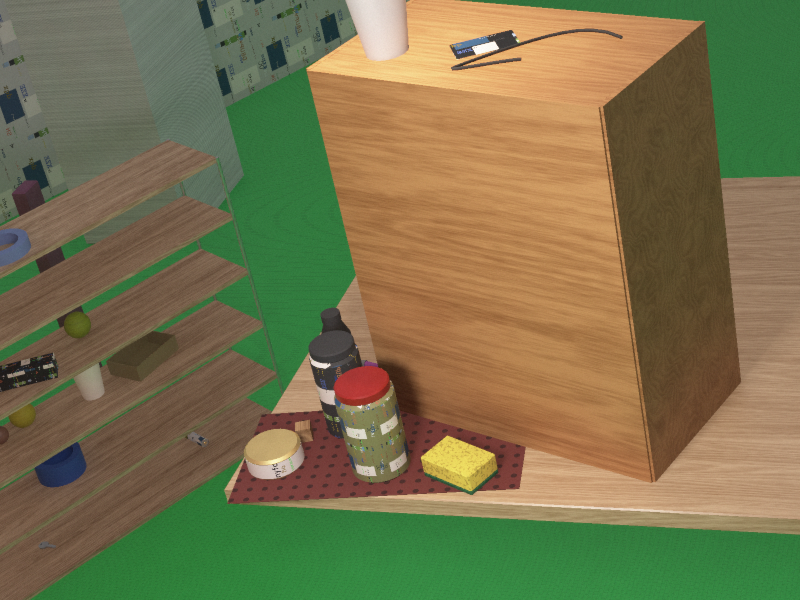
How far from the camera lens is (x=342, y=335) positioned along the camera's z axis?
7.518ft

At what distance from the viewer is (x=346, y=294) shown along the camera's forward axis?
8.855 feet

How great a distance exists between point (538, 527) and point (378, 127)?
53.15 inches

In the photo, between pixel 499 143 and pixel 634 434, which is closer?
pixel 499 143

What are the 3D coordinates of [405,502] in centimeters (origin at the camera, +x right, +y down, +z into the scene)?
(0.8, 28.2, 219.2)

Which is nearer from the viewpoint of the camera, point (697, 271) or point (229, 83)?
point (697, 271)

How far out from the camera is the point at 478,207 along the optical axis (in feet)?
6.688

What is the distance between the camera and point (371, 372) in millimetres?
2196

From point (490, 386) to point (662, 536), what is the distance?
1029 millimetres

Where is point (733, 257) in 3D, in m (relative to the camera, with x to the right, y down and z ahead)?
(0.541, -0.069, 2.559)

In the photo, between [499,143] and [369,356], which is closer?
[499,143]

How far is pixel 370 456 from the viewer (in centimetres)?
219.6

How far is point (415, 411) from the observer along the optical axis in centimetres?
234.8

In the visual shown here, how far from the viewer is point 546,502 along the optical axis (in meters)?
2.120

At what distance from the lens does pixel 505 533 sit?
3199 mm

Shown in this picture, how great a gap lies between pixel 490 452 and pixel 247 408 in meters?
1.646

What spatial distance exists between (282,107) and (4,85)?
943 mm
